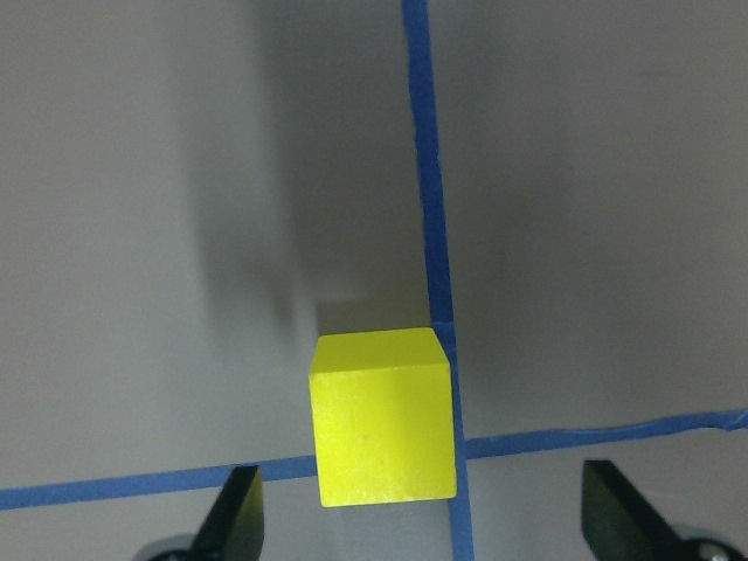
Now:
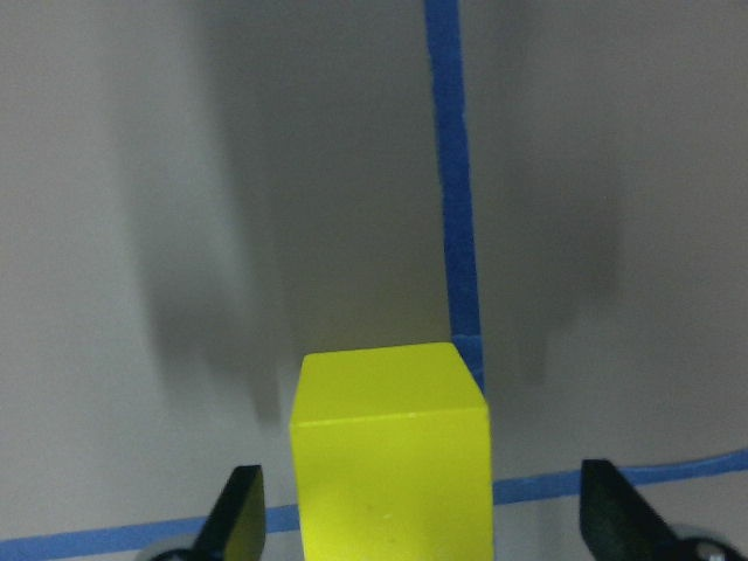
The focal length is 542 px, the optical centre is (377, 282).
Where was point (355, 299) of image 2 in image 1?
[358, 294]
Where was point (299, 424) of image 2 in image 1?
[315, 374]
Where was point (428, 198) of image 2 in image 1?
[412, 217]
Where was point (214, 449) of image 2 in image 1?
[249, 409]
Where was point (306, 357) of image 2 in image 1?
[322, 336]
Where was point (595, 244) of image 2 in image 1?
[540, 253]
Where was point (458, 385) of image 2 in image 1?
[431, 352]
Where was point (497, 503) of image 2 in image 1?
[469, 457]
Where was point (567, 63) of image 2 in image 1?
[514, 119]
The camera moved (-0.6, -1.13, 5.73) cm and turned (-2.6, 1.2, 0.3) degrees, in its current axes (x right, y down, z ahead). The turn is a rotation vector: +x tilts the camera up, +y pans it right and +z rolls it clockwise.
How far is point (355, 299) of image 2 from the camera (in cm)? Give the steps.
In image 1: (358, 294)
Lens distortion: small
Corrected for the turn = (358, 294) rotated by (2.6, -1.2, -0.3) degrees = (347, 270)
Shift in y = 270 - 299 = -29 px
Pixels from centre = 270 - 282 = -12 px
Depth = (focal length * move down - pixels from centre * move ahead) / shift = (542 * (-1.13) - (-12) * 5.73) / (-29) = (-612.46 - (-68.76)) / (-29) = -543.7 / (-29) = 18.7 cm
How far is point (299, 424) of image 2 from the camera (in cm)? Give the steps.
In image 1: (315, 374)
Lens distortion: small
Corrected for the turn = (315, 374) rotated by (2.6, -1.2, -0.3) degrees = (304, 349)
Shift in y = 349 - 424 = -75 px
Pixels from centre = 349 - 282 = 67 px
Depth = (focal length * move down - pixels from centre * move ahead) / shift = (542 * (-1.13) - 67 * 5.73) / (-75) = (-612.46 - 383.91) / (-75) = -996.37 / (-75) = 13.3 cm
